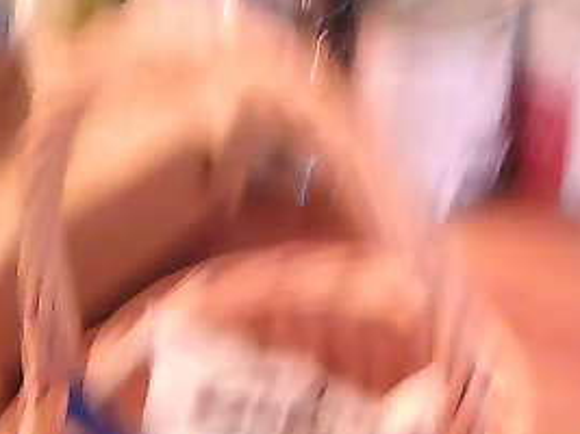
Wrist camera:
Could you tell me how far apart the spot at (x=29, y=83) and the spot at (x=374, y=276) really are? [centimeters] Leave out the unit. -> 37
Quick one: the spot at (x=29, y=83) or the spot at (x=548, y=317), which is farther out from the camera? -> spot at (x=29, y=83)
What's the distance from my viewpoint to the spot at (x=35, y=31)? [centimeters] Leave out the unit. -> 76
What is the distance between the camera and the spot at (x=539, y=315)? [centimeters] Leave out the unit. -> 55
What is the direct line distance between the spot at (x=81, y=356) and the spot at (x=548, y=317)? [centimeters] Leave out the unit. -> 29
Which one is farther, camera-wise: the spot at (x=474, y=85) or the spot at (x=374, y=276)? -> spot at (x=474, y=85)
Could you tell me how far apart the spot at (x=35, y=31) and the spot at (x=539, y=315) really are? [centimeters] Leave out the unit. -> 43
